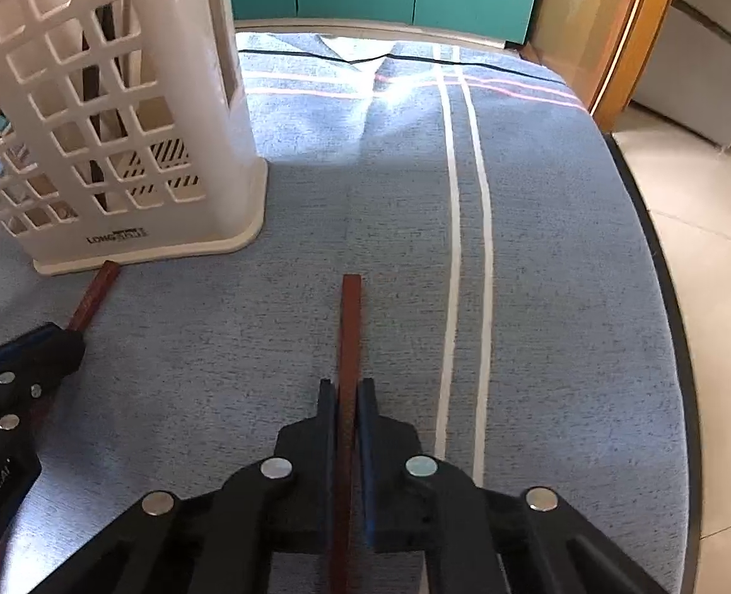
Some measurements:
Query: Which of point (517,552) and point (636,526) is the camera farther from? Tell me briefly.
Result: Point (636,526), by depth.
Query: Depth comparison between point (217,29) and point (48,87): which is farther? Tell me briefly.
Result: Point (217,29) is deeper.
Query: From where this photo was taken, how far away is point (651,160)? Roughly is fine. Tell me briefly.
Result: The camera is 96 cm from point (651,160).
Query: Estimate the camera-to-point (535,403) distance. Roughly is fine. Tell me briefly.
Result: The depth is 13 cm.
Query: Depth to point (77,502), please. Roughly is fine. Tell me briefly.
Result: Estimated at 10 cm.
